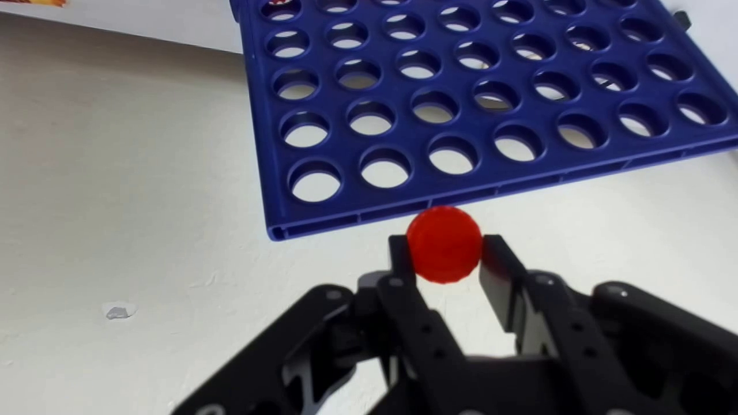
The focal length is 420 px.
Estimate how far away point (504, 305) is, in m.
0.141
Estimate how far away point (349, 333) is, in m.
0.117
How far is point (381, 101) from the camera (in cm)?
22.3
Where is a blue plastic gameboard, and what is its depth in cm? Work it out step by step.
Location: (475, 124)
Opposite edges: (252, 121), (699, 48)
Apparent size = sqrt((699 - 252)^2 + (121 - 48)^2) = 453 px
Real size ≈ 25.7 cm
Depth = focal length * real size / apparent size = 420 * 25.7 / 453 = 23.8 cm
